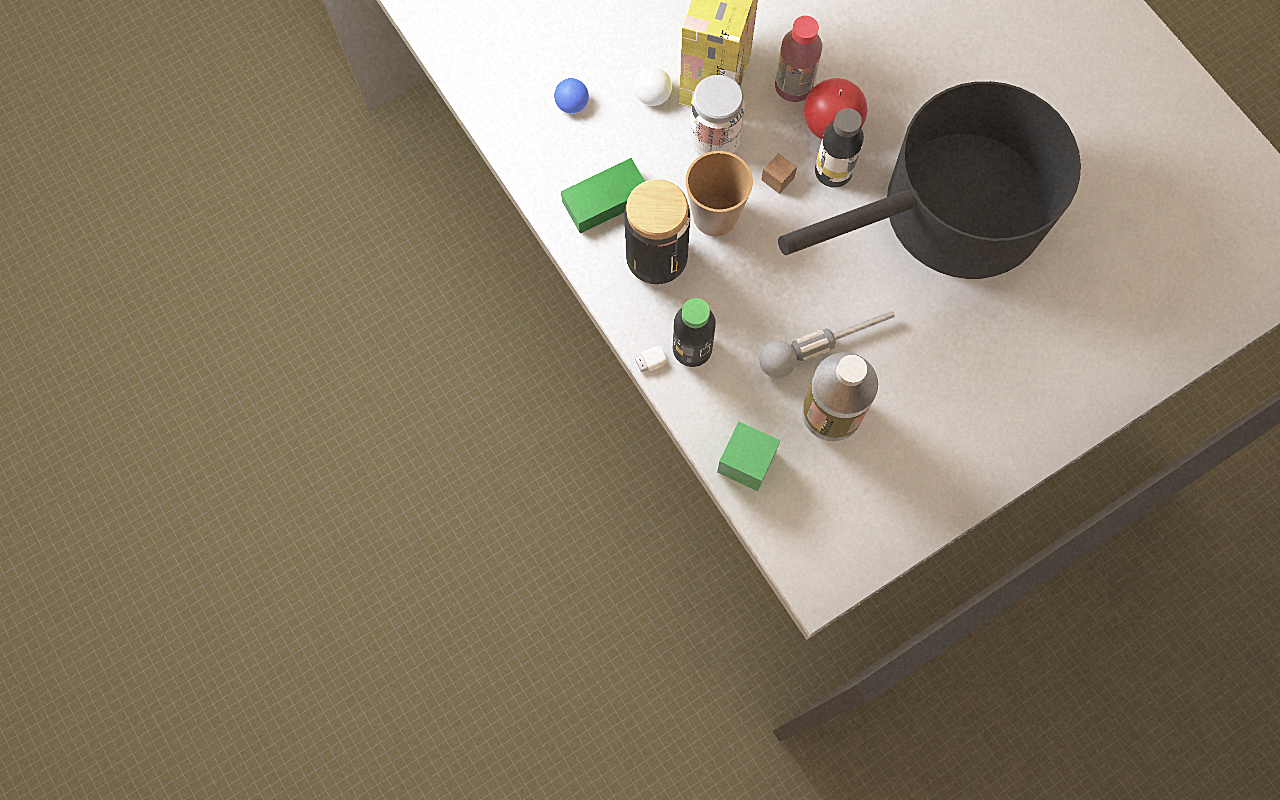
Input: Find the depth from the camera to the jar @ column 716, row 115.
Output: 1.47 m
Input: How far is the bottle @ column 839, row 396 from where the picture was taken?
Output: 1.34 m
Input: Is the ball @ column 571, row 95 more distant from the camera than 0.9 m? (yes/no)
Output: Yes
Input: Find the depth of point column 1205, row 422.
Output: 2.26 m
